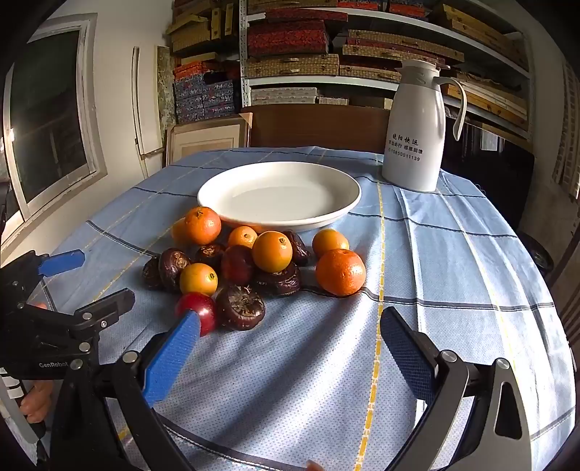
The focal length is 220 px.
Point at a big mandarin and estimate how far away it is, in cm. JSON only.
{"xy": [341, 272], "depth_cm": 19.1}
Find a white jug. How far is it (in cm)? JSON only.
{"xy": [415, 131], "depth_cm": 35.5}
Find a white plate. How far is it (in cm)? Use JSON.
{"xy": [266, 195], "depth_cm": 37.4}
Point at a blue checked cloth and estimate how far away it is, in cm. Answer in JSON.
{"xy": [278, 395], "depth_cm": 13.1}
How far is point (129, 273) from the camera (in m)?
0.232
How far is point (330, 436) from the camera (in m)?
0.105
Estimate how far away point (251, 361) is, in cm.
15.4
